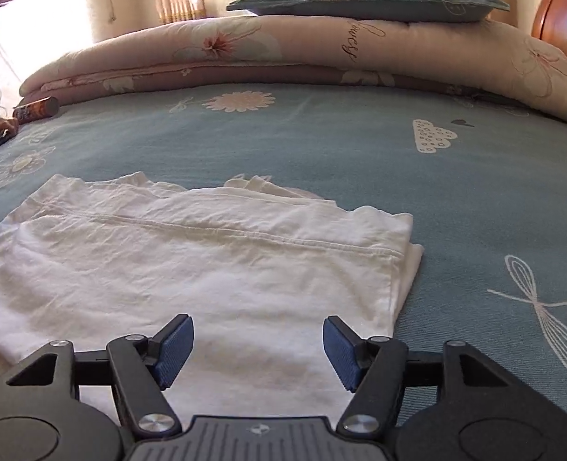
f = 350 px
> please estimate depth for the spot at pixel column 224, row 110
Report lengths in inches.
about 26 inches
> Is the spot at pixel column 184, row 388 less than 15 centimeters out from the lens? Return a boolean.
false
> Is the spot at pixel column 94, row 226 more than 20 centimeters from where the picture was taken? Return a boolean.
true
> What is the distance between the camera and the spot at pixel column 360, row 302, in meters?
about 0.24 meters
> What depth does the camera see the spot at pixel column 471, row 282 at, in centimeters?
about 25 centimeters
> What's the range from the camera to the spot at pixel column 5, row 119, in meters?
about 0.86 meters
